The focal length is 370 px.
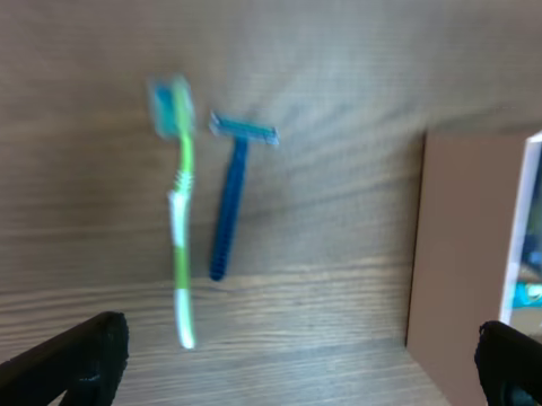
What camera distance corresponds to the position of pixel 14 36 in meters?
0.229

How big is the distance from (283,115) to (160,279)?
0.145 m

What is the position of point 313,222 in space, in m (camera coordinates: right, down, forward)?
(0.032, 0.015, 0.273)

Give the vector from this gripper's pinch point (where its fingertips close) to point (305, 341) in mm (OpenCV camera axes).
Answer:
(21, 77, 197)

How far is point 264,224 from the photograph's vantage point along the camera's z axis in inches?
10.58

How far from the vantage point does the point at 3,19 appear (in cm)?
22.6

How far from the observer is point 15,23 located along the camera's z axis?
8.94 inches

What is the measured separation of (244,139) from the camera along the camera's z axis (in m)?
0.253

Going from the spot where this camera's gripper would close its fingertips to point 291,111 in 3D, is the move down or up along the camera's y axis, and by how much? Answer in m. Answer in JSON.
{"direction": "up", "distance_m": 0.098}

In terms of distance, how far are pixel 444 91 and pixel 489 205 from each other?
111mm

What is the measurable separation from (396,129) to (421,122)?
0.067 feet

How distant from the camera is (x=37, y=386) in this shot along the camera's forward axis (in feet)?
0.225

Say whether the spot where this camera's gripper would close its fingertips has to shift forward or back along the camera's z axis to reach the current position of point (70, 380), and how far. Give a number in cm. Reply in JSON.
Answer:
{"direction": "back", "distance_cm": 1.7}

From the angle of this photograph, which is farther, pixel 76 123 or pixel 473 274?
pixel 76 123

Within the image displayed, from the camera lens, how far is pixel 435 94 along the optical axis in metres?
0.262

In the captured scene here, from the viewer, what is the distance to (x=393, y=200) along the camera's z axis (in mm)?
276

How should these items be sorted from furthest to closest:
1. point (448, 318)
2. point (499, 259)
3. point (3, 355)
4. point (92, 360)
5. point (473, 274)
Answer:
point (3, 355), point (448, 318), point (473, 274), point (499, 259), point (92, 360)

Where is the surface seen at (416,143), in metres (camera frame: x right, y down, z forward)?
(0.110, -0.045, 0.269)

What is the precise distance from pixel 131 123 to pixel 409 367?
29.4 cm

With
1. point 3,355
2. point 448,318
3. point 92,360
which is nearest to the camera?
point 92,360

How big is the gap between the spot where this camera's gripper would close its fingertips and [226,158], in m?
0.177

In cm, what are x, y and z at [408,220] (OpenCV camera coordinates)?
(10.8, 1.4, 28.1)

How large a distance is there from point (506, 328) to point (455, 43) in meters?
0.242

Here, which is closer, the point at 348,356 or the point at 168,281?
the point at 168,281

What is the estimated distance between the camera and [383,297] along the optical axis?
292 mm

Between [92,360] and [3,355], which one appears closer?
[92,360]

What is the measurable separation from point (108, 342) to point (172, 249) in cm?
17.7
